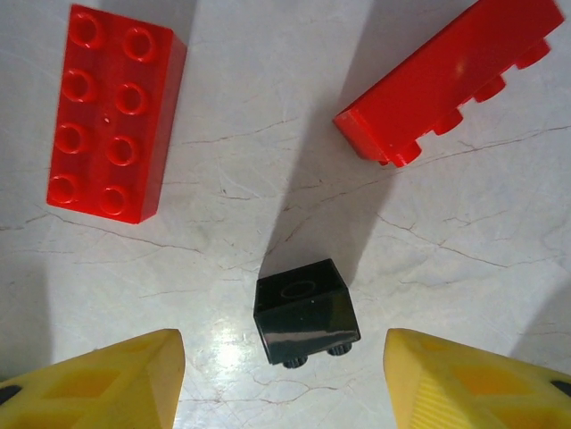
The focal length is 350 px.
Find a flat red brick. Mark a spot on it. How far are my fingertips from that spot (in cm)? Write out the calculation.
Where the fingertips would meet: at (283, 348), depth ~ 9.3 cm
Flat red brick: at (111, 111), depth ~ 10.8 cm
Forward = object depth - fingertip depth = 10.8 - 9.3 = 1.5 cm
Right of the fingertips ~ -5.3 cm
Down from the fingertips ~ -6.7 cm
Distance = sqrt(forward**2 + right**2 + down**2) = sqrt(1.5**2 + (-5.3)**2 + (-6.7)**2) = 8.7 cm
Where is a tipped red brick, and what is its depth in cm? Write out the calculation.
Position in the image: (455, 80)
Opposite edges: (427, 41), (473, 98)
Span in the image = sqrt((473 - 427)**2 + (98 - 41)**2) = 73 px
Physical span ~ 2.1 cm
Distance from the camera = focal length * physical span / span in the image = 350 * 2.1 / 73 = 10.1 cm
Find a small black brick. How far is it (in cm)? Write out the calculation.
Position in the image: (305, 309)
Opposite edges: (257, 329), (351, 302)
Span in the image = sqrt((351 - 257)**2 + (329 - 302)**2) = 98 px
Physical span ~ 3.1 cm
Distance from the camera = focal length * physical span / span in the image = 350 * 3.1 / 98 = 11.1 cm
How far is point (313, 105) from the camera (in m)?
0.130
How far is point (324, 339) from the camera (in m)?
0.111
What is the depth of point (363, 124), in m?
0.102
